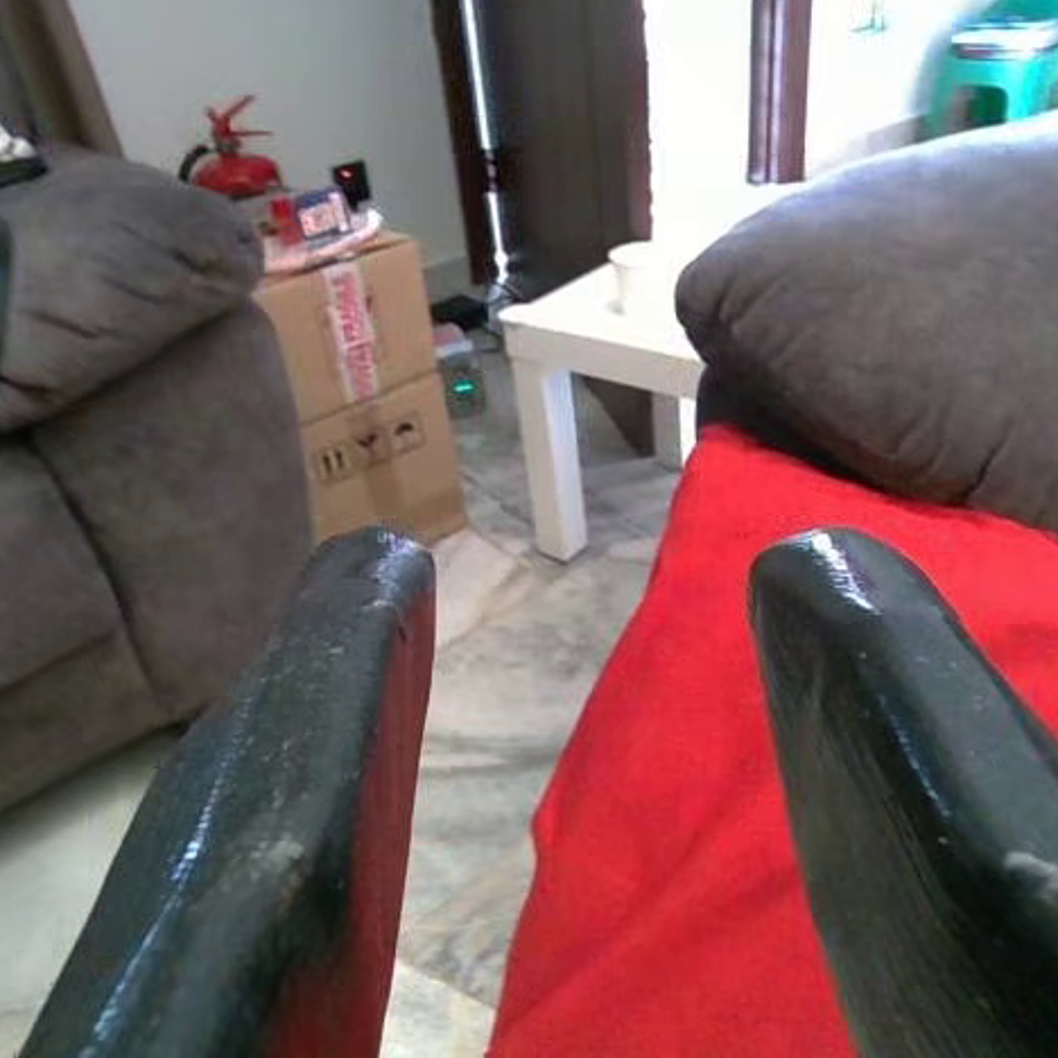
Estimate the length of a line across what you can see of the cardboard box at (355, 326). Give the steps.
Real span: about 16.2 cm
Opposite edges: (332, 266), (381, 392)
Span in pixels = sqrt((381 - 332)^2 + (392 - 266)^2) = 135 px
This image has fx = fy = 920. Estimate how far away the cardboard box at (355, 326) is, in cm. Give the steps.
Depth = focal length * real span / span in pixels = 920 * 16.2 / 135 = 110.4 cm
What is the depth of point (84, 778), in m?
0.975
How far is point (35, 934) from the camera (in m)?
0.830
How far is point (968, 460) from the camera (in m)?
0.446
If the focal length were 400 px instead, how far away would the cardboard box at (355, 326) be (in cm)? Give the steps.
Depth = focal length * real span / span in pixels = 400 * 16.2 / 135 = 48.0 cm
